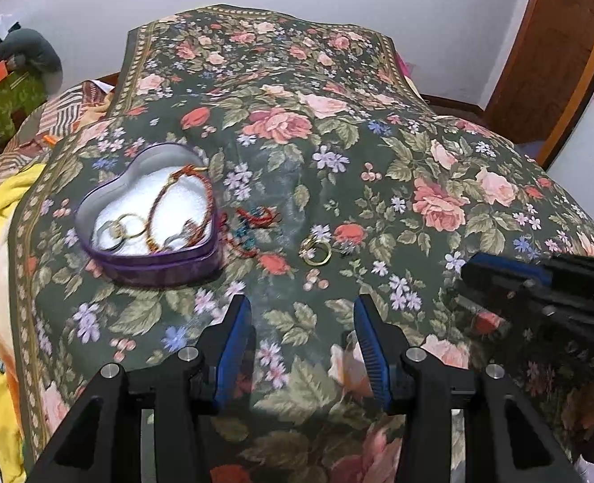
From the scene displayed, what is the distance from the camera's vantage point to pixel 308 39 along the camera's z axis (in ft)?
1.807

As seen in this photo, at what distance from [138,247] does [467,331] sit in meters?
0.221

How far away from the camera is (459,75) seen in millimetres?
1516

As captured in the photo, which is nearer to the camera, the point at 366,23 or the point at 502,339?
the point at 502,339

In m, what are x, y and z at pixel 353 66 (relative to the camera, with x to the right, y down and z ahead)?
(0.142, -0.446, 0.590)

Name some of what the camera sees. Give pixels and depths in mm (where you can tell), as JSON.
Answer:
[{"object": "gold ring", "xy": [315, 252]}, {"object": "floral bedspread", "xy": [303, 168], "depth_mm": 205}, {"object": "purple heart-shaped tin", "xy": [154, 258], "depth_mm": 132}]

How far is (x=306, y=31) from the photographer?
56.5 cm

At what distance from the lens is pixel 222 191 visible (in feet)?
0.665

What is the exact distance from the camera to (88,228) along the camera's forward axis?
0.458 ft

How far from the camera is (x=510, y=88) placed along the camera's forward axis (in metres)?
1.297

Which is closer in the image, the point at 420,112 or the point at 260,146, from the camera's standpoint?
the point at 260,146

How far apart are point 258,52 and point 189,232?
1.764ft

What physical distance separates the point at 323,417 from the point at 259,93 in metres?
0.281

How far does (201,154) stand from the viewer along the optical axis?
0.689ft

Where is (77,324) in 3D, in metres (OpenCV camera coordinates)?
(-0.134, 0.052, 0.122)

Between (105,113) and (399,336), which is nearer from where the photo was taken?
(399,336)

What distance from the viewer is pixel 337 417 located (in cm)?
12.1

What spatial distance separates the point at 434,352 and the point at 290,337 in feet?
0.304
